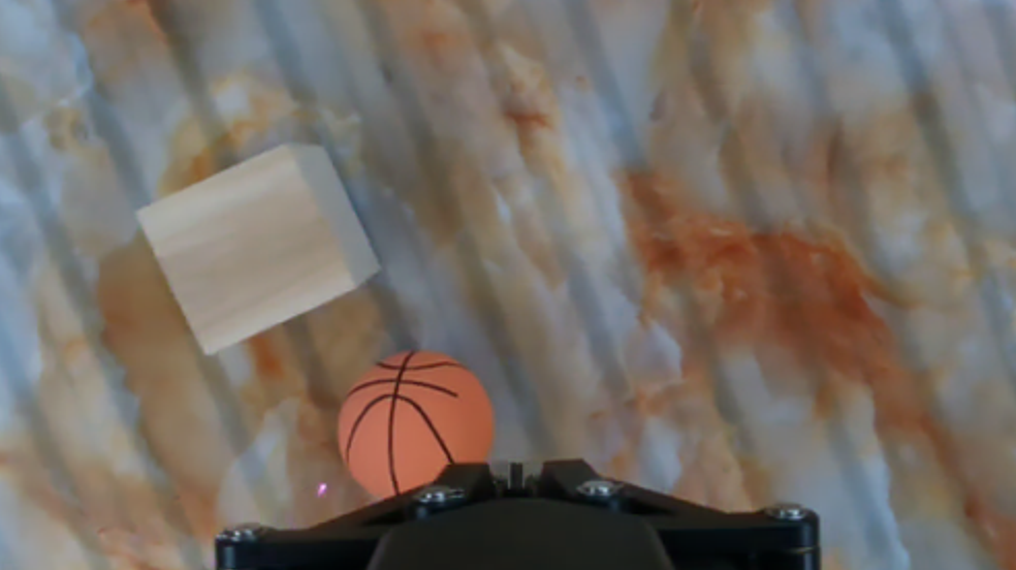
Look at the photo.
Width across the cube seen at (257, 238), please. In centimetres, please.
7.6 cm.
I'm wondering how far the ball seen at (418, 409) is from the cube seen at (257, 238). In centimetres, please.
8.6 cm.
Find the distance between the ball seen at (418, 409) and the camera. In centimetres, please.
34.6 cm.
